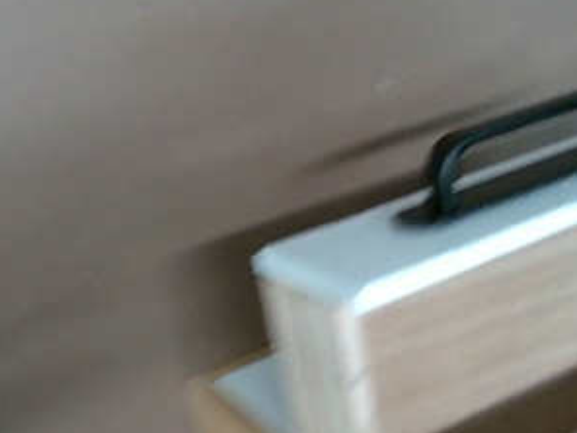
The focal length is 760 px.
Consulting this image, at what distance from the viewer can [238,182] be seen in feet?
1.55

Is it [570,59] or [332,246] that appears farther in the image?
[570,59]

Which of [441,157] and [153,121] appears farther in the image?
[153,121]

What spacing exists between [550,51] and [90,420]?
42.0cm

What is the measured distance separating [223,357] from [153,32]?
0.681 ft

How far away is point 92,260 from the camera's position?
430mm

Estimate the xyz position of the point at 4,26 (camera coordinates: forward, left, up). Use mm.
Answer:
(384, 147, 98)

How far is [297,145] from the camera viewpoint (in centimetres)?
49.0

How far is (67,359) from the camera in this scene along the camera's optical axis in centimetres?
43.1

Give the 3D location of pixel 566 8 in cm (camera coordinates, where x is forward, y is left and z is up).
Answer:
(59.0, -19.8, 14.9)

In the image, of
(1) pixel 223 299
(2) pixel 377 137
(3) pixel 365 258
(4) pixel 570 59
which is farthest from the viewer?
(4) pixel 570 59

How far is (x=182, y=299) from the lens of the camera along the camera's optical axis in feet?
1.52

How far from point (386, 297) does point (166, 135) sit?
0.605 feet

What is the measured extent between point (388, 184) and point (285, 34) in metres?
0.13

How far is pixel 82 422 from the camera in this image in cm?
44.3

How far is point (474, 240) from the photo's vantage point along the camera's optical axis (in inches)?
13.30

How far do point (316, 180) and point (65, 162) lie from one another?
0.17 meters

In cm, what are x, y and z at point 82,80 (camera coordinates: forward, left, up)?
(41.0, 11.3, 7.4)

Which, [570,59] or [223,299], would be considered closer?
[223,299]

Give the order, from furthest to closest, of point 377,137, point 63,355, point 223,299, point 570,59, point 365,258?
point 570,59
point 377,137
point 223,299
point 63,355
point 365,258

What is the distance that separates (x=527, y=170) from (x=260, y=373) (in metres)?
0.20

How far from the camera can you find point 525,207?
1.195 feet

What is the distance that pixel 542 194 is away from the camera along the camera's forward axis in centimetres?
37.7
